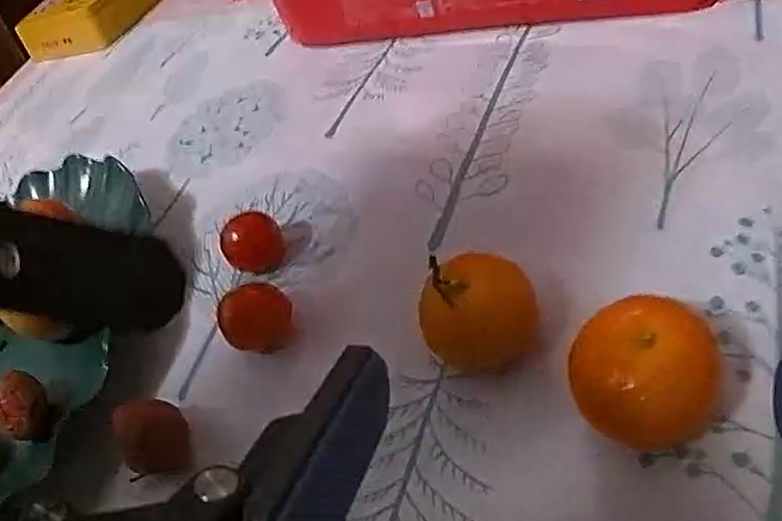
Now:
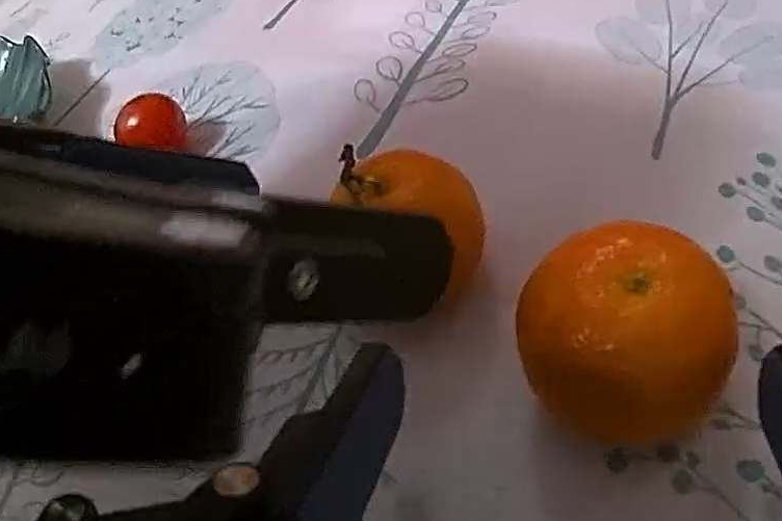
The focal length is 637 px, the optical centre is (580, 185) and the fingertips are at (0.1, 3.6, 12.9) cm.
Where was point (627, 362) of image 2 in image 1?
[646, 393]
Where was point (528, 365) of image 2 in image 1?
[579, 401]
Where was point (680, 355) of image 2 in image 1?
[681, 385]
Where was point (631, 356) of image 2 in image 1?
[648, 389]
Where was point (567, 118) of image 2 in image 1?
[589, 202]
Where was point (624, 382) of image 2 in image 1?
[645, 407]
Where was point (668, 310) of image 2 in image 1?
[670, 355]
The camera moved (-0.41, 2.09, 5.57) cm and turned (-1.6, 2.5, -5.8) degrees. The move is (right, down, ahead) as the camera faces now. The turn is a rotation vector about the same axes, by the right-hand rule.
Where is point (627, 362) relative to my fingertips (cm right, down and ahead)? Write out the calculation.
In image 1: (646, 393)
Lens distortion: small
With the camera's turn undone = (646, 393) rotated by (1.6, -2.5, 5.8) degrees = (597, 377)
Parallax in x = 597 - 627 = -30 px
Pixels from centre = 597 - 580 = 17 px
Depth = (focal length * move right - pixels from centre * move ahead) / parallax = (637 * (-0.41) - 17 * 5.57) / (-30) = (-261.17 - 94.69) / (-30) = -355.86 / (-30) = 11.9 cm
Right of the camera = (x - centre x) * depth / focal length = (627 - 580) * 11.9 / 637 = 0.9 cm
Down from the camera = (y - centre y) * depth / focal length = (362 - 185) * 11.9 / 637 = 3.3 cm
From the fingertips = (right, down, depth) - fingertips = (0.9, 3.3, 11.9) - (0.1, 3.6, 12.9) = (0.8, -0.3, -1.0) cm
Between the fingers? yes
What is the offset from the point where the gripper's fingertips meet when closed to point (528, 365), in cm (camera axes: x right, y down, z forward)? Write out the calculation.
In image 1: (579, 401)
Lens distortion: too large to triangulate
Depth by eye ≈ 12.2 cm
Right of the camera ≈ -1.0 cm
Down from the camera ≈ 3.6 cm
From the fingertips = (right, down, depth) - fingertips = (-1.0, 3.6, 12.2) - (0.1, 3.6, 12.9) = (-1.1, 0.0, -0.7) cm
Between the fingers? yes
